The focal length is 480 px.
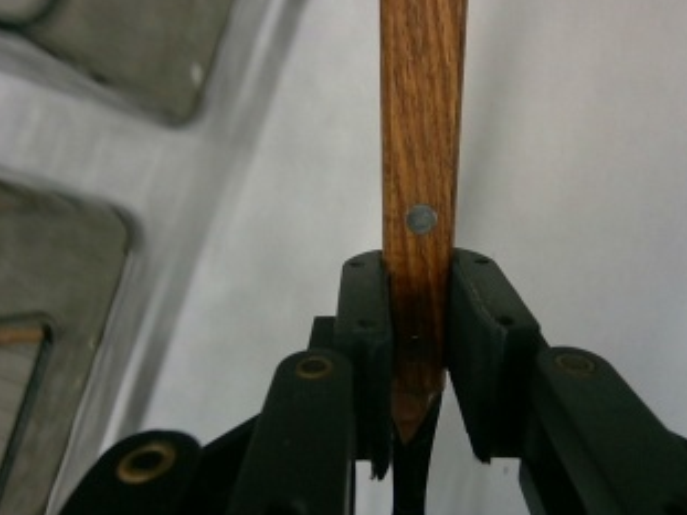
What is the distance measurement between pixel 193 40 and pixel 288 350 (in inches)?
4.18

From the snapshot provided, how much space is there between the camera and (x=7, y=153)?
0.181 metres

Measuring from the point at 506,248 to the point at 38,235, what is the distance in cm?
13.9

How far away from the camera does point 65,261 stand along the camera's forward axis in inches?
5.60

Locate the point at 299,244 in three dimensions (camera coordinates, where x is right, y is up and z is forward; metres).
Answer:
(-0.015, 0.005, 0.171)

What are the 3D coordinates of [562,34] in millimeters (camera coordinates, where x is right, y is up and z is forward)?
(77, 78, 162)

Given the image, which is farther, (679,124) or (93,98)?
(93,98)

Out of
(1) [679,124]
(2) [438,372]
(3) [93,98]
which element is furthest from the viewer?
(3) [93,98]

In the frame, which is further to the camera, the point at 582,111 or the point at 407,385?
the point at 582,111

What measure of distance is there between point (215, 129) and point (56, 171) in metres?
0.060

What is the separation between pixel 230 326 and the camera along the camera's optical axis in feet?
0.567

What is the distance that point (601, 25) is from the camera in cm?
16.1

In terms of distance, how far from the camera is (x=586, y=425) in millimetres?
52

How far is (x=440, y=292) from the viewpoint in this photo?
0.281ft

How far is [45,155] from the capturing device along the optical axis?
0.180 metres

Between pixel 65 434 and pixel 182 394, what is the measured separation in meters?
0.041

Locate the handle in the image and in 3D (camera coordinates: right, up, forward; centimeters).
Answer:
(420, 146), at (1.3, 1.8, 7.7)

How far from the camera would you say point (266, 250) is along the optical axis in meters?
0.172
